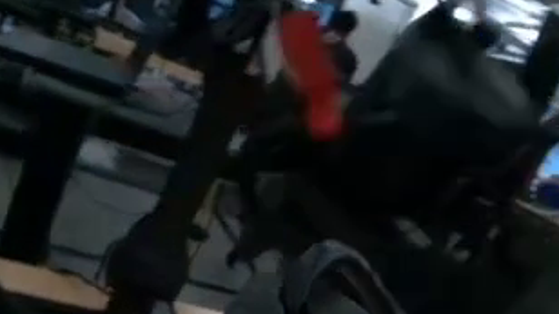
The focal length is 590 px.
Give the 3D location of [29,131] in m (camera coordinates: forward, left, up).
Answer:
(0.978, 0.427, 0.043)

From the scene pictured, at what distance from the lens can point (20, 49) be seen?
1060 millimetres

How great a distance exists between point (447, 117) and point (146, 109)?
36.22 inches

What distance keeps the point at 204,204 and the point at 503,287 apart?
415mm

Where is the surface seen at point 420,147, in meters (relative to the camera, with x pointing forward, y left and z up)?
(0.251, -0.058, 0.003)

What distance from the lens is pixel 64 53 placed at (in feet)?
3.795

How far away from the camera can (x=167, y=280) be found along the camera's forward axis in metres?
0.672

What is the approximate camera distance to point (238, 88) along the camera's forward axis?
0.564m

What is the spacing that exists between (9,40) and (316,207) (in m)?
0.998

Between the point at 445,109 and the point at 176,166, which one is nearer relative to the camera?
the point at 445,109

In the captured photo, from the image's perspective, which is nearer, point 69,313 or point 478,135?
point 478,135

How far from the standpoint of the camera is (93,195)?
10.283 feet

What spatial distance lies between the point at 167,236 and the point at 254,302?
0.577 meters

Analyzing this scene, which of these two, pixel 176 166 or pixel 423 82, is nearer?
pixel 423 82

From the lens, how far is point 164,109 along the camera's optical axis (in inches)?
45.27

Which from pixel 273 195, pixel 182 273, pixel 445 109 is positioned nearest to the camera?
pixel 445 109

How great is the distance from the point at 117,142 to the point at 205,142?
1.616ft

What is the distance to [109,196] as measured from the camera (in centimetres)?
317.7

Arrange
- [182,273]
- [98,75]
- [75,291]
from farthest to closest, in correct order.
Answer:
1. [98,75]
2. [75,291]
3. [182,273]

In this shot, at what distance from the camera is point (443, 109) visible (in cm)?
24.2

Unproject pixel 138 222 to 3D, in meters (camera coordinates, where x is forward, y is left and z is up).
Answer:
(0.667, 0.163, -0.076)

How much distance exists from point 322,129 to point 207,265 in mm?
3185

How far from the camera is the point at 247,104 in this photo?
57.2 centimetres
